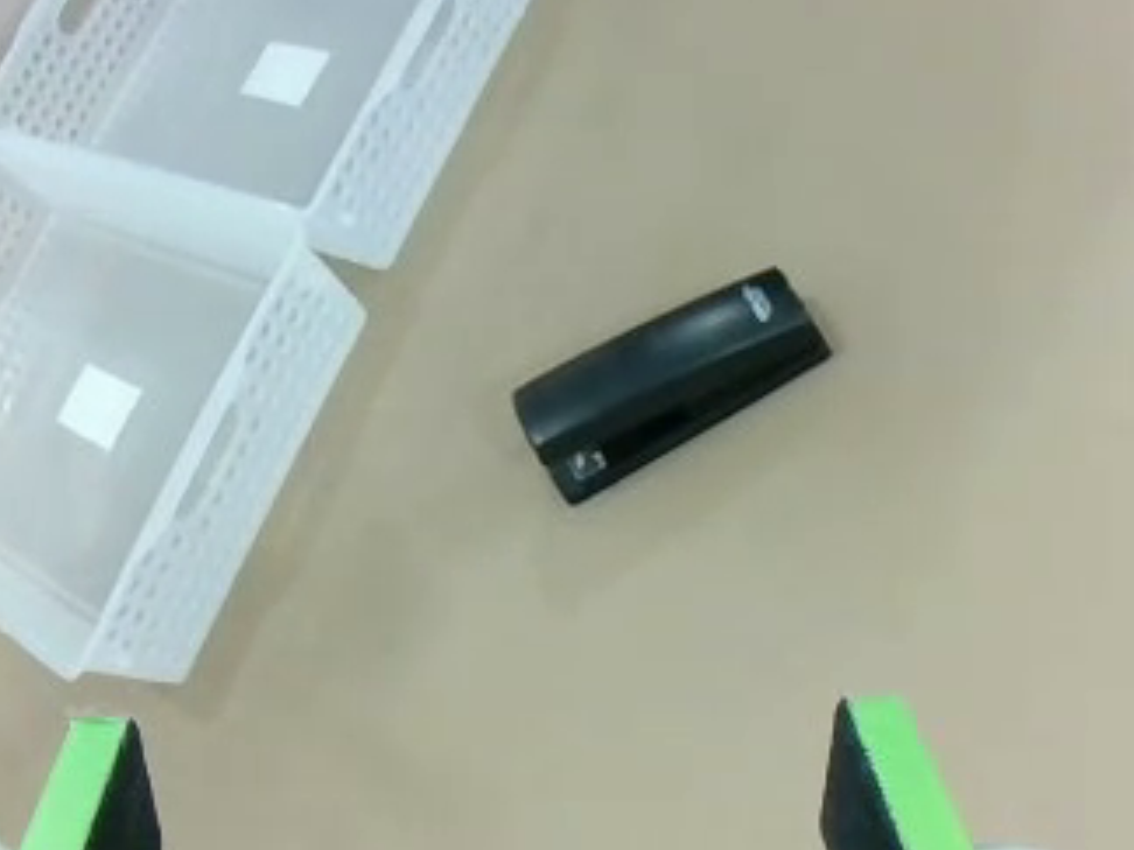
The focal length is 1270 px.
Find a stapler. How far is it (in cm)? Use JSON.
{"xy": [677, 386], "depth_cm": 45.7}
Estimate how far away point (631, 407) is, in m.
0.460
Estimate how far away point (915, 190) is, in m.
0.481
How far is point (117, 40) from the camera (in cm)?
74.1
